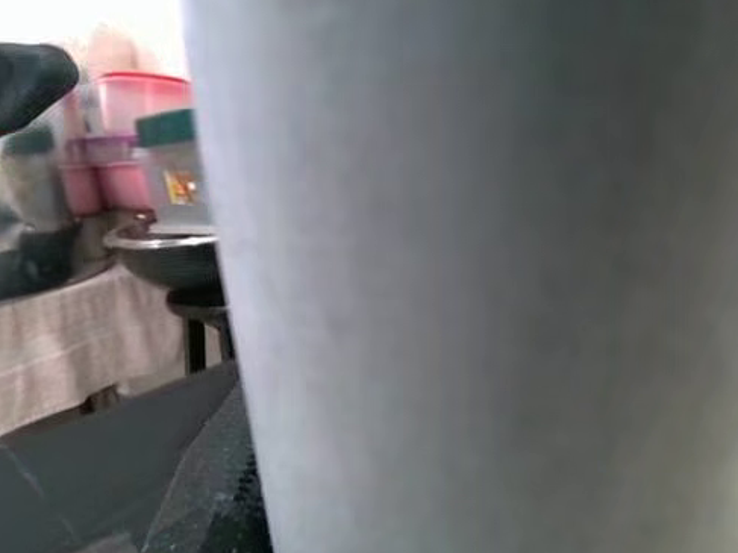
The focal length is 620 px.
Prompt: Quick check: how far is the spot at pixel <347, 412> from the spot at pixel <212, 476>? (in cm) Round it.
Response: Approximately 2 cm.

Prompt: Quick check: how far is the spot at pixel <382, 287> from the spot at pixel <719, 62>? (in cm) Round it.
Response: Approximately 4 cm.

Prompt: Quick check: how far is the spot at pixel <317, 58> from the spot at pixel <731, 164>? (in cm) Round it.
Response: Approximately 4 cm.

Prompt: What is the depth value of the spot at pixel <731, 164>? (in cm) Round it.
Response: Somewhere near 6 cm.

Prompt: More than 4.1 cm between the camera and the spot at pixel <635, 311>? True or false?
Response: True.

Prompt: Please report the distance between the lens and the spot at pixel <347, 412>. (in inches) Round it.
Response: Close to 3 in.

